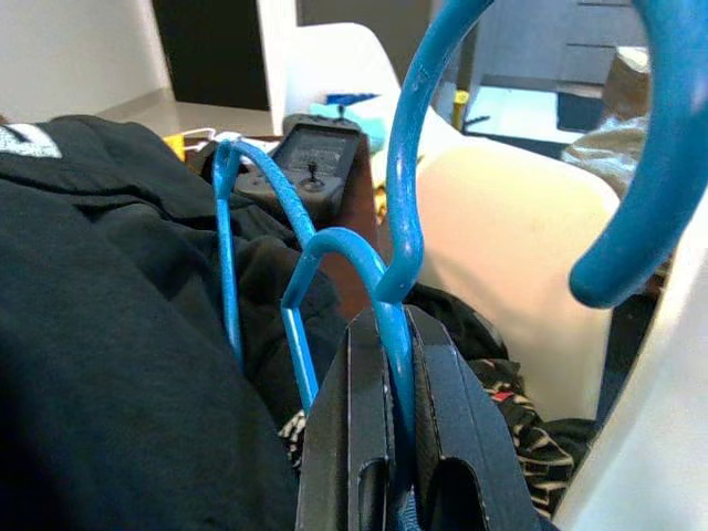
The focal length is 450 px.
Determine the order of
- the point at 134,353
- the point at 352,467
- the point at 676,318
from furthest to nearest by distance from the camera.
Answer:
the point at 676,318
the point at 134,353
the point at 352,467

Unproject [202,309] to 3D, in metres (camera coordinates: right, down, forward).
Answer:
(-0.062, 0.020, 0.181)

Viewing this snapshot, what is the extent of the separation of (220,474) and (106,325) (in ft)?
0.181

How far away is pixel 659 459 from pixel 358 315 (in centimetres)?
43.1

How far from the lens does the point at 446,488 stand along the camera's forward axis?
0.216 ft

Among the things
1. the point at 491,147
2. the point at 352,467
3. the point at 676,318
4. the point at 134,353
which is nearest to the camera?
the point at 352,467

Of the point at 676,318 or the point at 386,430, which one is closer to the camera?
the point at 386,430

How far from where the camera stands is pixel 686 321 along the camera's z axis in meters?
0.345

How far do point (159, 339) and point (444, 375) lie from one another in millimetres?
101

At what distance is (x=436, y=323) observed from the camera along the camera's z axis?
0.090 m

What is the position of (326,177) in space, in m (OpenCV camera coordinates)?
(-0.026, -0.073, 0.400)

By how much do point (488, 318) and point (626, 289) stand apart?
51.1 cm

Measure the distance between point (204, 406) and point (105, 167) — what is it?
15.3 cm

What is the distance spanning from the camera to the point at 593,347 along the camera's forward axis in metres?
0.475

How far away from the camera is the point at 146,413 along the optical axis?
124mm

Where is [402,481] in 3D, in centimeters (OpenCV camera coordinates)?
(0.8, 3.7, 7.5)

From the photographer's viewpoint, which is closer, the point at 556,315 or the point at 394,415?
the point at 394,415

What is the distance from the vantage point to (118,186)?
0.711ft

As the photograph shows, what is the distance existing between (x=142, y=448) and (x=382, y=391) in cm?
8.0

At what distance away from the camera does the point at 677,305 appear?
0.337 metres

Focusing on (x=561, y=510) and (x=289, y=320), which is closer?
(x=289, y=320)

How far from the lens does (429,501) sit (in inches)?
2.65

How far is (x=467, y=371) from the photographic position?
8.0cm
